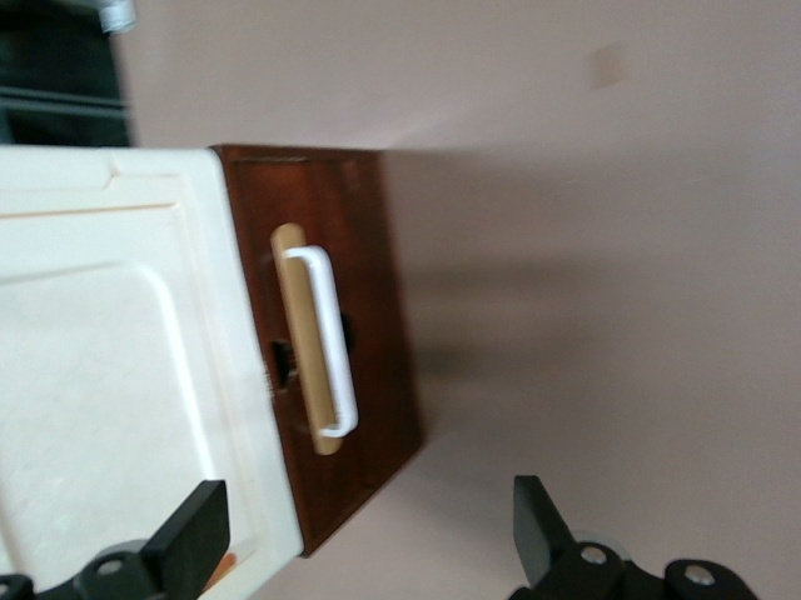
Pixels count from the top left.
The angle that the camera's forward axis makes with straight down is 37 degrees.
